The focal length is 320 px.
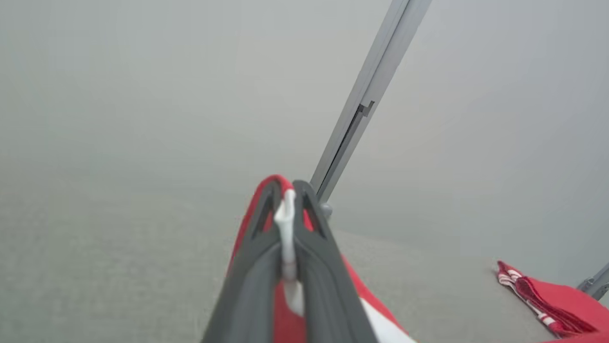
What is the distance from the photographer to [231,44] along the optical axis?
55.4 cm

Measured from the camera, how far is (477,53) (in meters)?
0.64

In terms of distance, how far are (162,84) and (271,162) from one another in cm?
26.0

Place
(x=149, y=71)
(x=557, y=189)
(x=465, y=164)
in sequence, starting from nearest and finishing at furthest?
(x=149, y=71), (x=465, y=164), (x=557, y=189)

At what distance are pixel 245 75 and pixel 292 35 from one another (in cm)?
11.1

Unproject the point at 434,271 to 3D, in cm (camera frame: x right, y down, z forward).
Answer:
(18.2, 14.1, 44.6)

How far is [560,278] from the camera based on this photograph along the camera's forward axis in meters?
1.05

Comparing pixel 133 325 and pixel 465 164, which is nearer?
pixel 133 325

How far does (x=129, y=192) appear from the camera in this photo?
361 mm

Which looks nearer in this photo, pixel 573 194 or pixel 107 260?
pixel 107 260

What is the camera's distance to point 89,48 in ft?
1.70

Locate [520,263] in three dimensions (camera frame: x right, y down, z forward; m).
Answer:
(0.666, 0.284, 0.983)

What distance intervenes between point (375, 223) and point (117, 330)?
0.68m

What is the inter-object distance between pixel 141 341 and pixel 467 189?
0.80 metres

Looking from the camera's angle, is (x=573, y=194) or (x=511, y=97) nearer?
(x=511, y=97)

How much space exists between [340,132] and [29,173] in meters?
0.52

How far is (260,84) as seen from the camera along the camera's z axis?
595 millimetres

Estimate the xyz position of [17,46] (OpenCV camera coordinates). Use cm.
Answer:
(-48.3, -21.1, 49.9)

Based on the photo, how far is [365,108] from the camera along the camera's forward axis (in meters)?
0.66

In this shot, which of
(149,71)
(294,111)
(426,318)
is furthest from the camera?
(294,111)

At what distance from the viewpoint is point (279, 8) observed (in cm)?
53.9

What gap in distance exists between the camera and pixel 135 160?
0.63m

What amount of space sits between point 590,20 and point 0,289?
3.261ft
